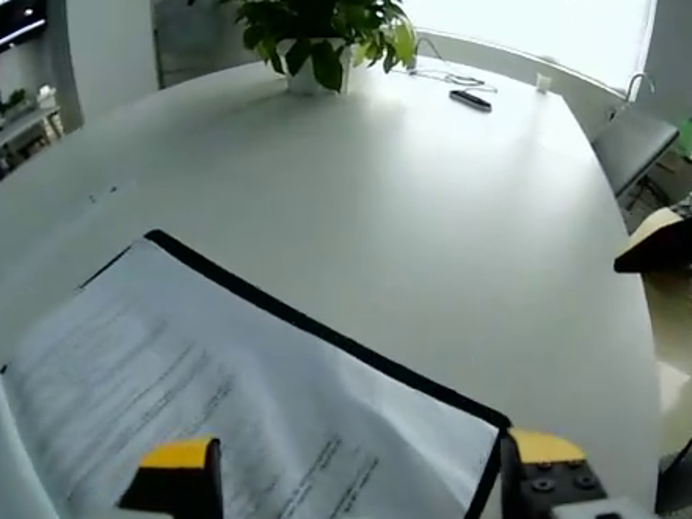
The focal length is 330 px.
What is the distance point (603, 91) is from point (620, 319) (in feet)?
6.839

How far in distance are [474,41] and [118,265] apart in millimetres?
2171

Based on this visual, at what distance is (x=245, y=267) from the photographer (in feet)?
0.782

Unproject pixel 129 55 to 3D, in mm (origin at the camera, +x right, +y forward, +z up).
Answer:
(-1696, 1800, 1637)

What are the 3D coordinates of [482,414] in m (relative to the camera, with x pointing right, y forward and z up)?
(0.074, 0.155, -0.084)

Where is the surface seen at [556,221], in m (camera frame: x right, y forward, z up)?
(0.230, 0.310, 0.046)

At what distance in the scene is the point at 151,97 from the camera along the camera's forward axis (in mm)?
757

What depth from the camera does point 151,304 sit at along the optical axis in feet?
0.655

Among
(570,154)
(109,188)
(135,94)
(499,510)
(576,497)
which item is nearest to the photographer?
(576,497)

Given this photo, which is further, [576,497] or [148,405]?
[148,405]

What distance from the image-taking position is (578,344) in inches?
7.52

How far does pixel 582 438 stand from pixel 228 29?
3125mm

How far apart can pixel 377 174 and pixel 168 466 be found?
33.1cm

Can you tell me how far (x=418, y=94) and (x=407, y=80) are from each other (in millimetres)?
175

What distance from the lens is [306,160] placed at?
377 mm

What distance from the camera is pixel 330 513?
10.9cm

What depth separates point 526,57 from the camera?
1.514 m

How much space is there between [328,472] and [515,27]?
7.568 ft

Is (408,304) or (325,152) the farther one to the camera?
(325,152)

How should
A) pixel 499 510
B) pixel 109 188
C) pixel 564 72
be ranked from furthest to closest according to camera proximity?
pixel 564 72 → pixel 109 188 → pixel 499 510

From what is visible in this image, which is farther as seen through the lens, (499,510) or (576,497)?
(499,510)

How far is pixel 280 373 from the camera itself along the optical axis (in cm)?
16.4

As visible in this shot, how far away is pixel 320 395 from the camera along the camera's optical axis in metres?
0.153
